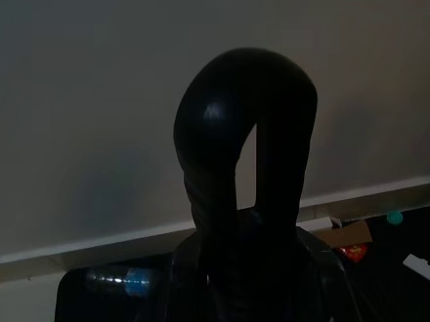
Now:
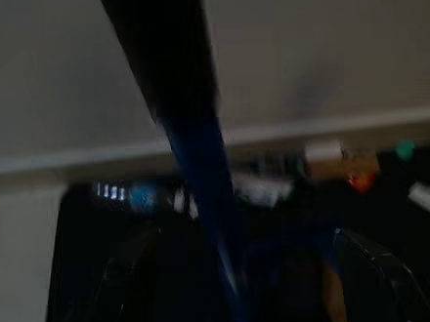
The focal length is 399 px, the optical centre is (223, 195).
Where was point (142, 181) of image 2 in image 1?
[137, 262]
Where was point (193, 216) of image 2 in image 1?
hidden
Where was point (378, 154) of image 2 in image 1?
[368, 221]
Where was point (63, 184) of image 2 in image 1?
[60, 271]
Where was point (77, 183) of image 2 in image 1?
[75, 269]
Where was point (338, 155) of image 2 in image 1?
[329, 225]
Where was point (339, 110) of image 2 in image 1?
[324, 185]
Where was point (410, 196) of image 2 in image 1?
[405, 262]
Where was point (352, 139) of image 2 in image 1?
[341, 208]
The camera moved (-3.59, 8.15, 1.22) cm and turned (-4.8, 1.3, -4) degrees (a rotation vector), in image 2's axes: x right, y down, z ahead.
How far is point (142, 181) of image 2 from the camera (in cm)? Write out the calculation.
In image 1: (137, 262)
Lens distortion: small
Without the rotation = (137, 262) rotated by (4.8, -1.3, 4) degrees = (125, 222)
Parallax in y = 222 - 181 = 41 px
Pixels from centre = 222 - 195 = 27 px
Depth = (focal length * move down - pixels from centre * move ahead) / parallax = (399 * 8.15 - 27 * 1.22) / 41 = (3251.85 - 32.94) / 41 = 3218.91 / 41 = 78.5 cm
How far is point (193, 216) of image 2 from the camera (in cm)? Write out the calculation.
In image 1: hidden, so can't triangulate
Depth by eye ≈ 73.6 cm
